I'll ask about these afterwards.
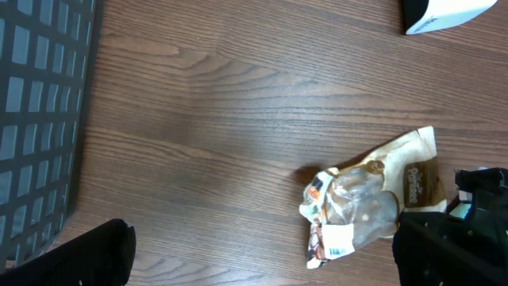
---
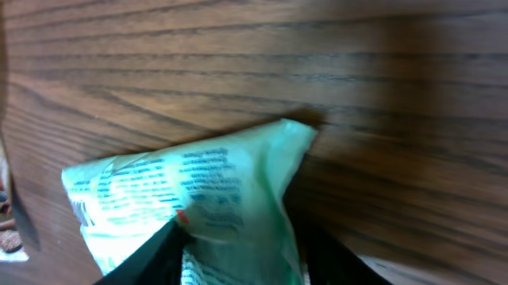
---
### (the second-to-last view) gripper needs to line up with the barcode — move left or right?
right

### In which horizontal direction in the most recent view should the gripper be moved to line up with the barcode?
left

